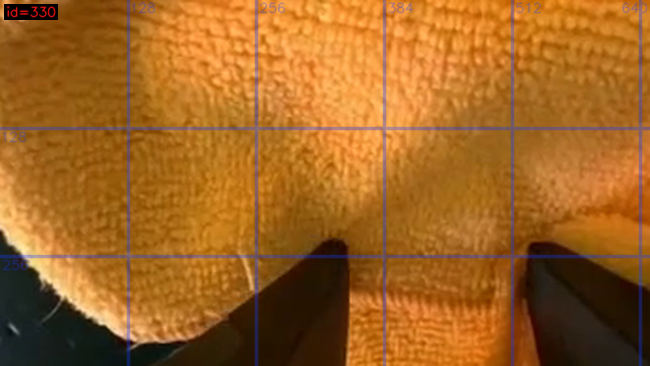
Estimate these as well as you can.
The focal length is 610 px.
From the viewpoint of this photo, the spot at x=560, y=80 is 3 in away.
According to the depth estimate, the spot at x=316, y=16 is 3 in from the camera.
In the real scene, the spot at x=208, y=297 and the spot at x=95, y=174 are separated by 1 in, point to point.
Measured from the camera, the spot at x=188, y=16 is 4 in away.
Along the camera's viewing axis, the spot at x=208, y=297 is 4 in out.
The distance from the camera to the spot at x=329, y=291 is 3 in.
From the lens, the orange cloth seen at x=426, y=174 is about 4 in away.
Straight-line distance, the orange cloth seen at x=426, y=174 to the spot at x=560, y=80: 1 in.
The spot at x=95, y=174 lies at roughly 4 in from the camera.
